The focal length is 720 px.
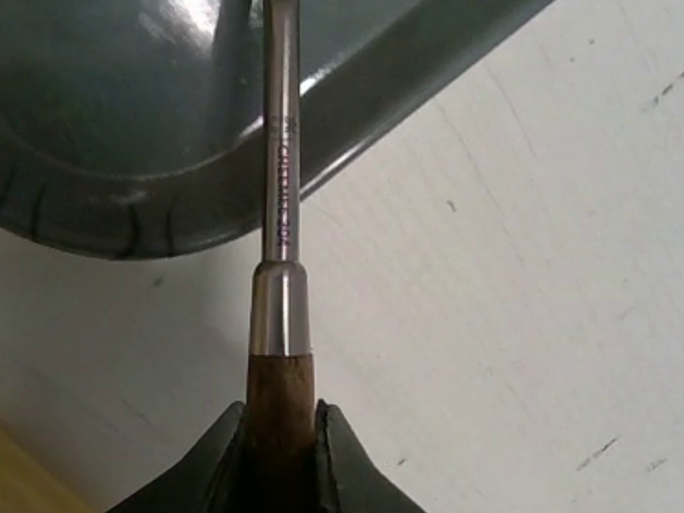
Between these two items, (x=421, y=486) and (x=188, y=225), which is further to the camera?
(x=421, y=486)

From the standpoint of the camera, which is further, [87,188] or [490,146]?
[490,146]

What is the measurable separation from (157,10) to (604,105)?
0.10m

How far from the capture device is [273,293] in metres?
0.12

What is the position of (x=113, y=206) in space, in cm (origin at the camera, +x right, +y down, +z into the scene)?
(-4.2, -0.9, 13.2)

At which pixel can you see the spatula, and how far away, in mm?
(282, 164), 120 mm

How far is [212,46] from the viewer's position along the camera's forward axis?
13.6cm

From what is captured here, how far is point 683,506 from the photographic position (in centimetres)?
23.4

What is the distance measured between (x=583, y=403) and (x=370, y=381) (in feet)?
0.22

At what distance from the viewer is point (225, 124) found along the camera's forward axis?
0.14 metres

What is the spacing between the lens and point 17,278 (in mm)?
139

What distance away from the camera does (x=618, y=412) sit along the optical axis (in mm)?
209

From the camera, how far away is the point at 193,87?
13.7cm

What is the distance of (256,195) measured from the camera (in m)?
0.14

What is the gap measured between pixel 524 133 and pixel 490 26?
3.5 centimetres

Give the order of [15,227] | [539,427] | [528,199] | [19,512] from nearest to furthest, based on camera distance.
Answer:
[15,227] → [19,512] → [528,199] → [539,427]

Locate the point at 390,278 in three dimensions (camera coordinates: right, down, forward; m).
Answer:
(0.011, 0.005, 0.169)

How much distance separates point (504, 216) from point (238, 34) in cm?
7.6
